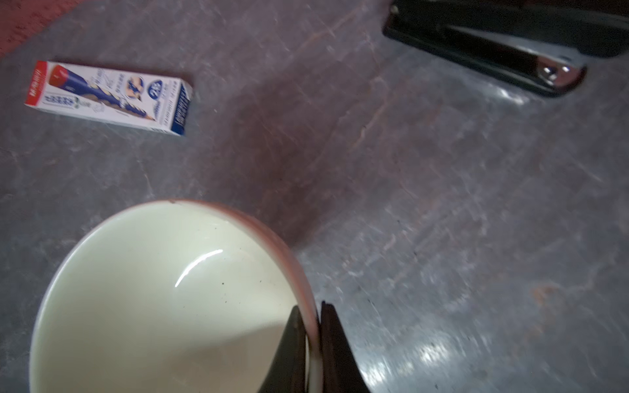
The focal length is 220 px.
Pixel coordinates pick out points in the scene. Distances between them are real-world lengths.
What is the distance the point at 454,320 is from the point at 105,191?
34.1 centimetres

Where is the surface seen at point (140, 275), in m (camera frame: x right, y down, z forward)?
(-0.081, 0.037, 0.105)

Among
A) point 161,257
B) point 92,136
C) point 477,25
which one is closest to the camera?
point 161,257

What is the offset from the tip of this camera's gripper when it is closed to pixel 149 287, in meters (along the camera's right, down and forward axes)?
(-0.080, -0.007, 0.014)

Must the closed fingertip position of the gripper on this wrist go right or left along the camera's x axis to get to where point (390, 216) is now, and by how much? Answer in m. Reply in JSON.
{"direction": "right", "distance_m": 0.065}

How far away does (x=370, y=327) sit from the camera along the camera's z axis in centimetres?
17.7

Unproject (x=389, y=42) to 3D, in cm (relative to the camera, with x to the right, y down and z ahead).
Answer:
(7.0, -12.4, 19.5)

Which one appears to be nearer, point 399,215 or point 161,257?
point 161,257

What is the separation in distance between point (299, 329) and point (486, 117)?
20.4 cm

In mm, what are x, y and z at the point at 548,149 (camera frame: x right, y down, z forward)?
(183, -31, 169)

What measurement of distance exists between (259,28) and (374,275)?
0.24 m

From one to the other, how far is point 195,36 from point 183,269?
22.4 cm

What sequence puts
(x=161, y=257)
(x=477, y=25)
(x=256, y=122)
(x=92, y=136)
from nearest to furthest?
(x=161, y=257), (x=477, y=25), (x=256, y=122), (x=92, y=136)

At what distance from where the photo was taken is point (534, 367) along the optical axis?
0.519 feet

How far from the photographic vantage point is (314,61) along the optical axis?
0.20m

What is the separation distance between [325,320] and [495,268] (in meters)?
0.16

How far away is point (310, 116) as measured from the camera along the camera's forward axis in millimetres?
201

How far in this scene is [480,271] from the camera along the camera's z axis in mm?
169

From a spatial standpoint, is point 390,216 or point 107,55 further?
point 107,55

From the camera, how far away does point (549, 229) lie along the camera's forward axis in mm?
164

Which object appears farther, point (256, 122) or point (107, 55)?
point (107, 55)

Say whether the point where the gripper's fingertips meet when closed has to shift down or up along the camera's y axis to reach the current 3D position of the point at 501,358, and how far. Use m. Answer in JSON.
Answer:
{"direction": "down", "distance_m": 0.063}

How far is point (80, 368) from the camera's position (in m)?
0.09

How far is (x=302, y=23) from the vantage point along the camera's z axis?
0.688ft

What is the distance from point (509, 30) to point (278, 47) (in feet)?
0.58

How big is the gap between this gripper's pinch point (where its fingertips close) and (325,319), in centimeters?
1.5

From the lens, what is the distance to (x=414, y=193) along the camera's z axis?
0.18 m
